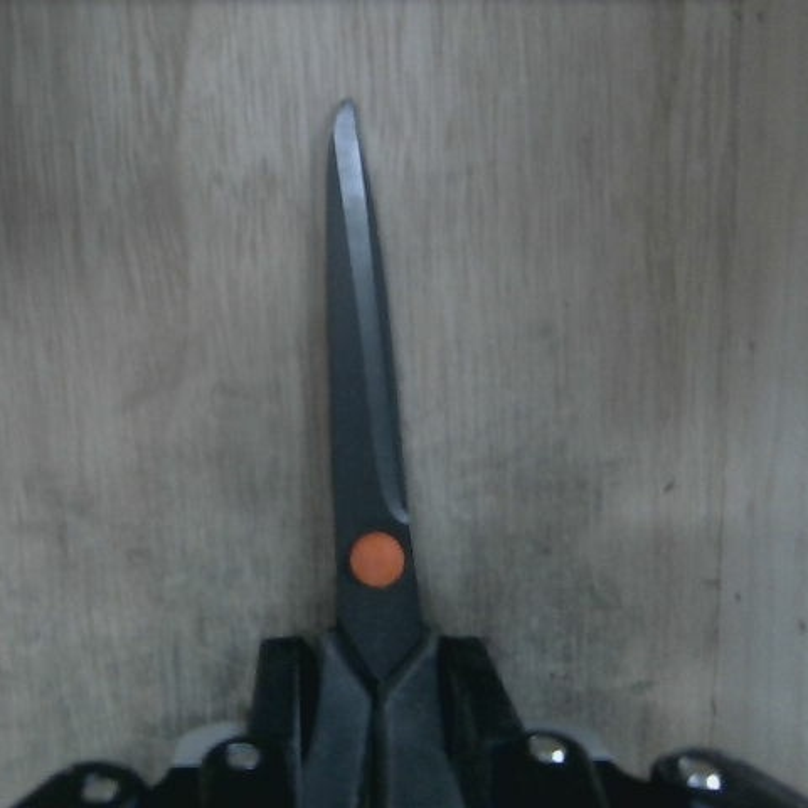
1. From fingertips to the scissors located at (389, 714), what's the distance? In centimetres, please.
1.9 cm
